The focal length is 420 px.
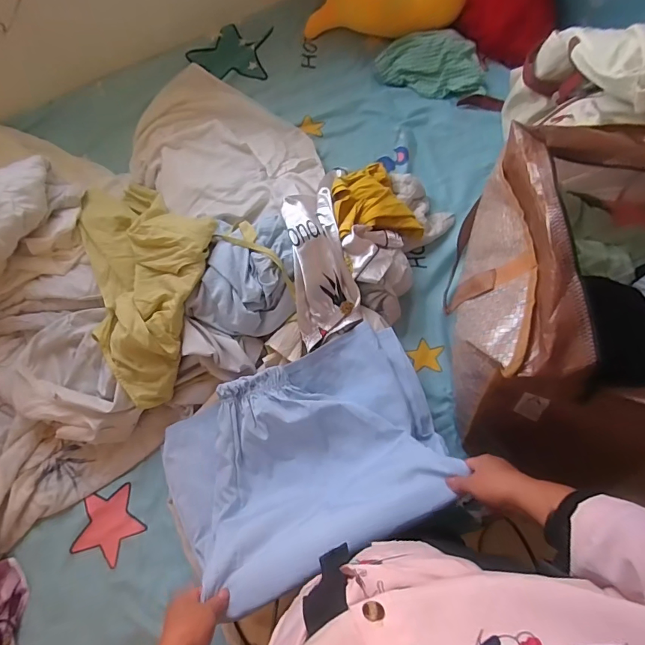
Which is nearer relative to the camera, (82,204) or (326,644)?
(326,644)

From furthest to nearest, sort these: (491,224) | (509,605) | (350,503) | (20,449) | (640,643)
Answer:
(20,449) → (491,224) → (350,503) → (509,605) → (640,643)

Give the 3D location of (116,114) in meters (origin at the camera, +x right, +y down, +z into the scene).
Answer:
(-0.513, -0.512, 1.046)

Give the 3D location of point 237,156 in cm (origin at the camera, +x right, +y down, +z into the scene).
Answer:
(-18.2, -34.6, 89.8)

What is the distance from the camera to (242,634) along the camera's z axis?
663 mm

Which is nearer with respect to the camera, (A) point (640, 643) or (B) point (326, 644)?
(A) point (640, 643)

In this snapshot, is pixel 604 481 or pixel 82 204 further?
pixel 82 204

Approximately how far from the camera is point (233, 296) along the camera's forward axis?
74.9 centimetres

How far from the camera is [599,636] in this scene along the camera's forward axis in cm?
18.9

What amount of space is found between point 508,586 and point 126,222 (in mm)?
841

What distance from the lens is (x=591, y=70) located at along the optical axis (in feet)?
2.445

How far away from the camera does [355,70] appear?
3.453 feet

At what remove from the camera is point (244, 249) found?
30.36 inches

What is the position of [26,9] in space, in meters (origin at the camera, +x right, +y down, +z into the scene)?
(-0.591, -0.622, 0.838)

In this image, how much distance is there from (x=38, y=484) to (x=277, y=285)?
57.4 cm

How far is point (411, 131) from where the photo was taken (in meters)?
0.972

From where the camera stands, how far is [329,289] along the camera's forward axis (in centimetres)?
75.4

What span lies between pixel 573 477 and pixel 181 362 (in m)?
0.651

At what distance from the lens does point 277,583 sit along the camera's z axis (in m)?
0.505

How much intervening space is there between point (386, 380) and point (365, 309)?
146 mm

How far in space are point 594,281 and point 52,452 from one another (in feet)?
3.151

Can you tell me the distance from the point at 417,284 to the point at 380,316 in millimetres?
153

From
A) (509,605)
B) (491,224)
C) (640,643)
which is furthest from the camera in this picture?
(491,224)
